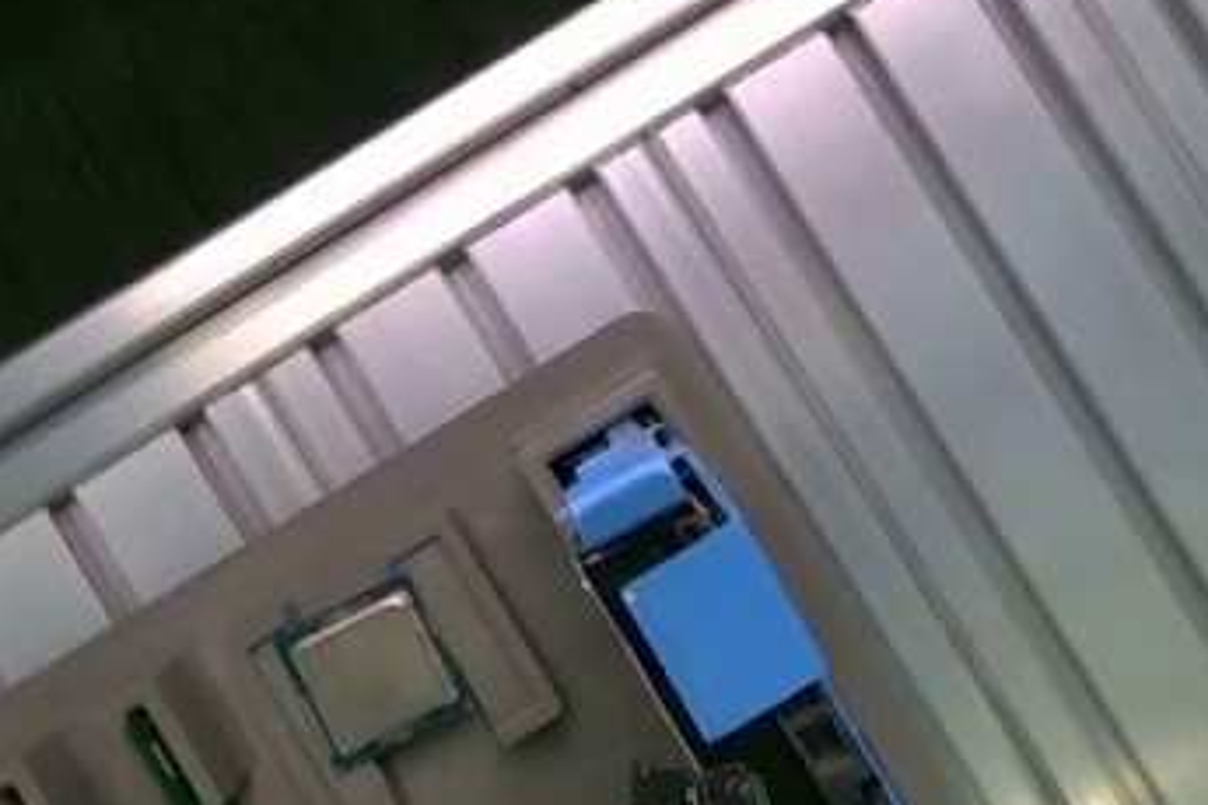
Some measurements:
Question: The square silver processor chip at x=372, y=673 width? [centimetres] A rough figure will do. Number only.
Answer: 3

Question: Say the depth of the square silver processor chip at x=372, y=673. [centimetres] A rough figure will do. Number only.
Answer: 34

